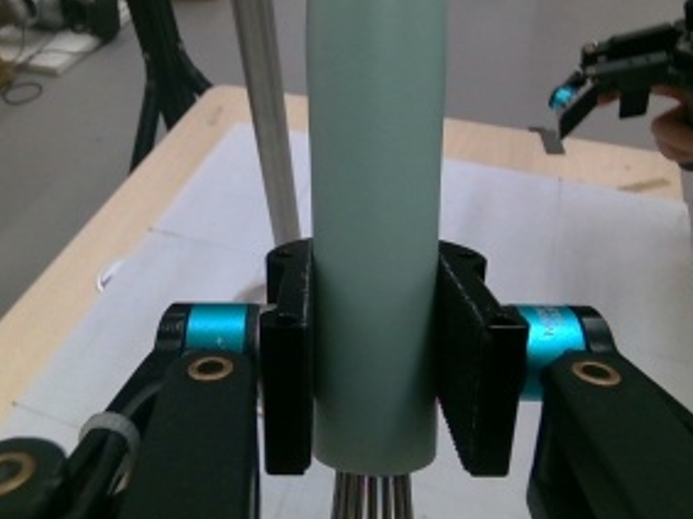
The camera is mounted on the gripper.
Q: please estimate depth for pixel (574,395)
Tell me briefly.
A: Looking through the camera, pixel (574,395) is about 0.065 meters away.
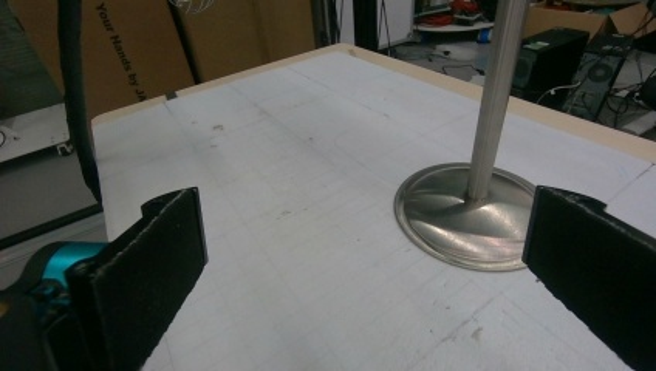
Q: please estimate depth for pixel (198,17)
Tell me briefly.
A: Looking through the camera, pixel (198,17) is about 1.611 meters away.
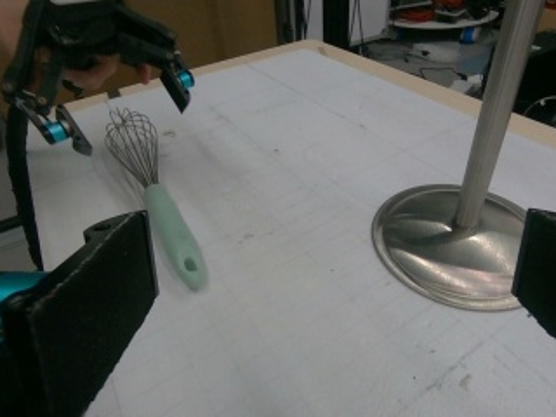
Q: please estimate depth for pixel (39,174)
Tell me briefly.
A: Looking through the camera, pixel (39,174) is about 0.454 meters away.
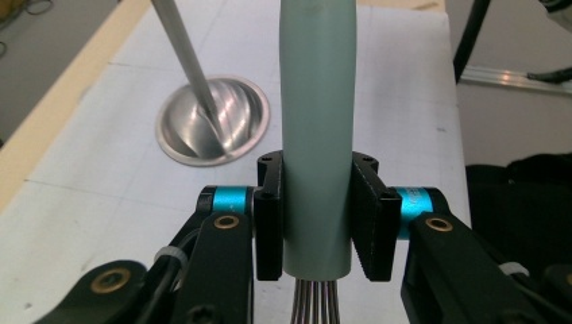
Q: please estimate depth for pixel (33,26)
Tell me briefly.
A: Looking through the camera, pixel (33,26) is about 1.554 meters away.
